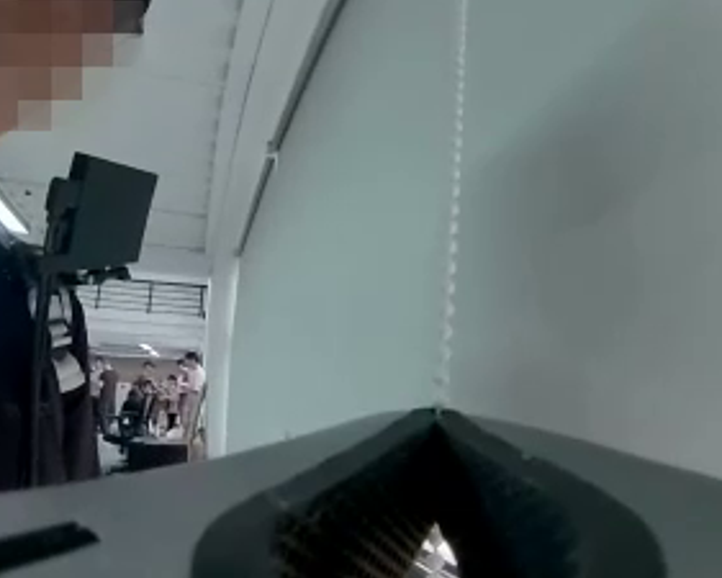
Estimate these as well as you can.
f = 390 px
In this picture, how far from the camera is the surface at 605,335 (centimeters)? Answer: About 31.7 cm.
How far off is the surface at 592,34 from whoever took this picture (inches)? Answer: About 12.0 in.
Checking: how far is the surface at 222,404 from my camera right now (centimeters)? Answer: About 334.4 cm.
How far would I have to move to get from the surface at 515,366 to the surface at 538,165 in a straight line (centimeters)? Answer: About 23.4 cm.
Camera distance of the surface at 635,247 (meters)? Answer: About 0.284 m.
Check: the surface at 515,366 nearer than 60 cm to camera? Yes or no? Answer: Yes.
